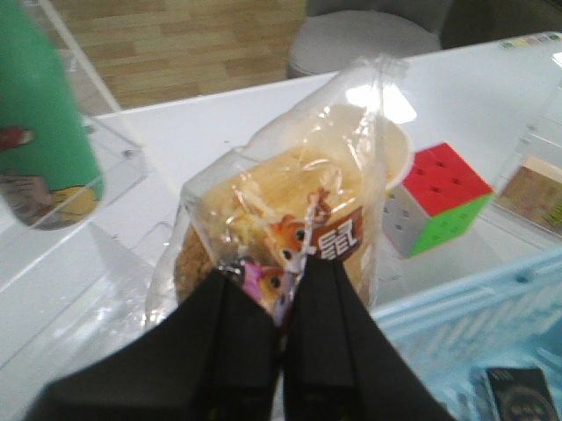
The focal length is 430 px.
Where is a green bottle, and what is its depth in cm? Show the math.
Position in the image: (51, 184)
Opposite edges: (51, 44), (51, 228)
Size in the image = 228 - 44 = 184 px
Physical size ~ 12.2 cm
Depth = focal length * physical size / size in the image = 430 * 12.2 / 184 = 28.5 cm
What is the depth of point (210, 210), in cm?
11.1
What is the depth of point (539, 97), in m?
0.742
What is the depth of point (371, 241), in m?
0.140
